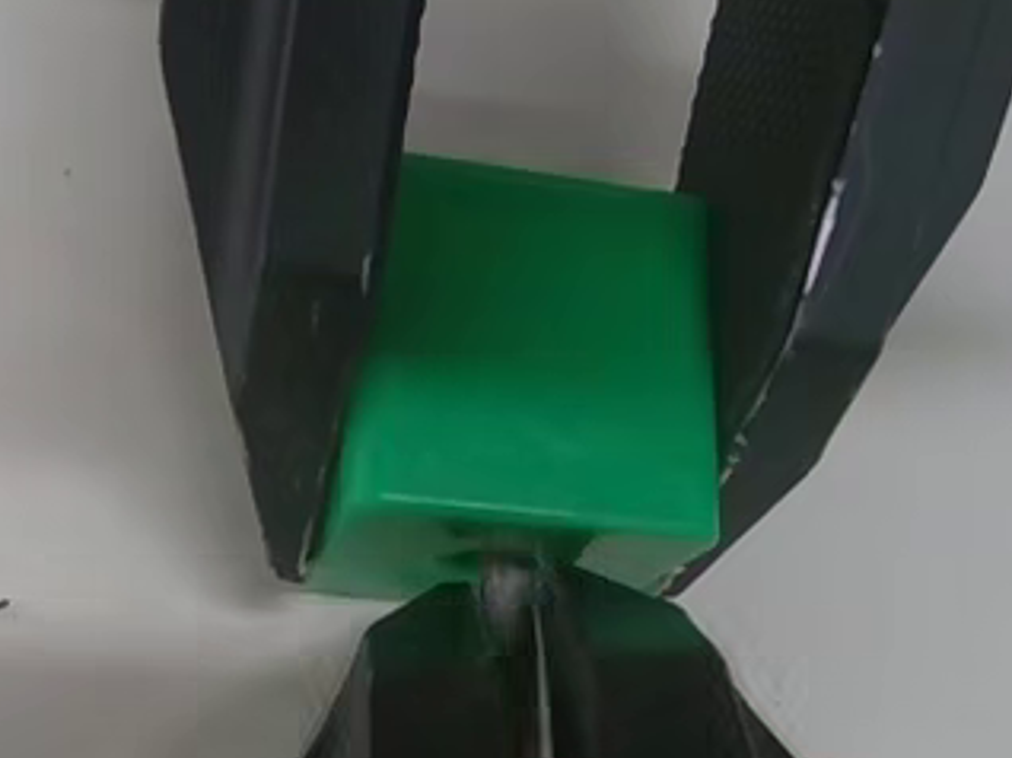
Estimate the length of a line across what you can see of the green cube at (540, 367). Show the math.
Actual size ≈ 2.6 cm
Endpoints: (514, 544), (569, 179)
Size in pixels = √((569 - 514)² + (544 - 179)²) = 369 px
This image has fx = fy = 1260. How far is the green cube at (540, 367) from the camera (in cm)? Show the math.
Depth = focal length × actual size / size in pixels = 1260 × 2.6 / 369 = 8.9 cm
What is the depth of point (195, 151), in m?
0.075
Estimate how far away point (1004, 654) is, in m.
0.117
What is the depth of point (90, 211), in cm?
11.5
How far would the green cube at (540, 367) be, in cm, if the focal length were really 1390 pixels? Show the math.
Depth = focal length × actual size / size in pixels = 1390 × 2.6 / 369 = 9.8 cm
